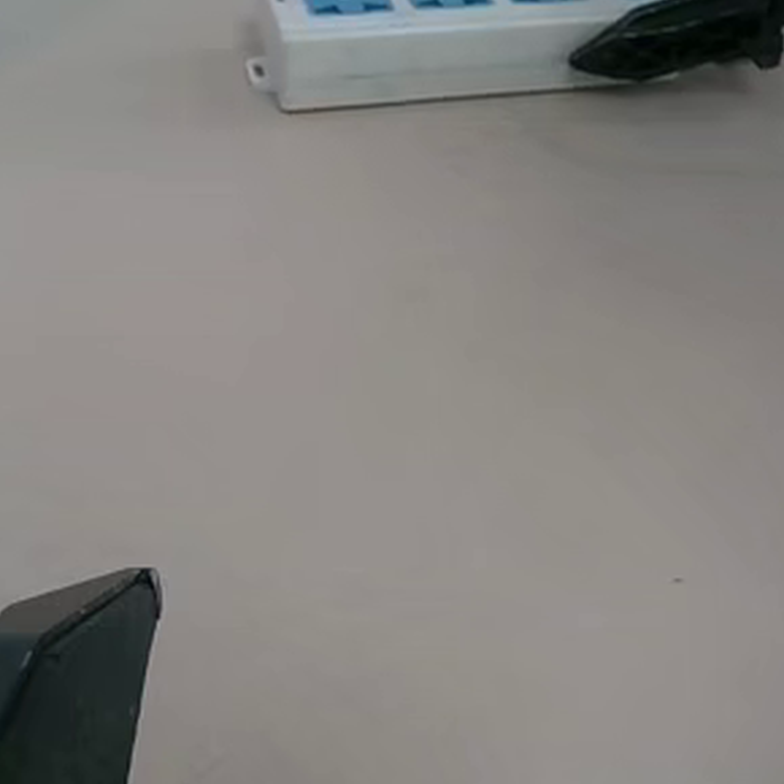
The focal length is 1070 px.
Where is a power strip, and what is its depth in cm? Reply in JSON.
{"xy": [409, 31], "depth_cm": 40.4}
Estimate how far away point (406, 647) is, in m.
0.28
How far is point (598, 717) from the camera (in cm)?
26.9
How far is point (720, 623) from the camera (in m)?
0.29
